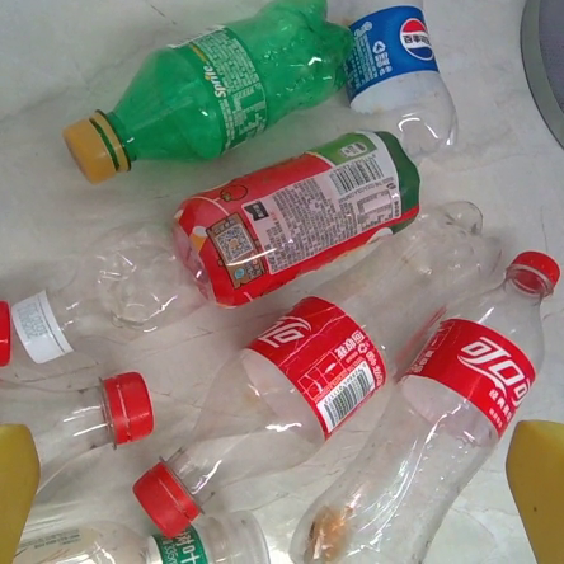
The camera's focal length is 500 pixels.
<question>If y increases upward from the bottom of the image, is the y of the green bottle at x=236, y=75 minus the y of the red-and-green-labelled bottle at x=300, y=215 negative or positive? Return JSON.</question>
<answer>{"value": "positive"}</answer>
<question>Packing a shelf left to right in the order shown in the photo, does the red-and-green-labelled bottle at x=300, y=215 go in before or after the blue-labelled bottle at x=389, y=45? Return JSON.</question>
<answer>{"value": "before"}</answer>
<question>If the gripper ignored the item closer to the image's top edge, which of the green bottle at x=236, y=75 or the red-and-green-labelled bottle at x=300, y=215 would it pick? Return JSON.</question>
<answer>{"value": "the red-and-green-labelled bottle"}</answer>
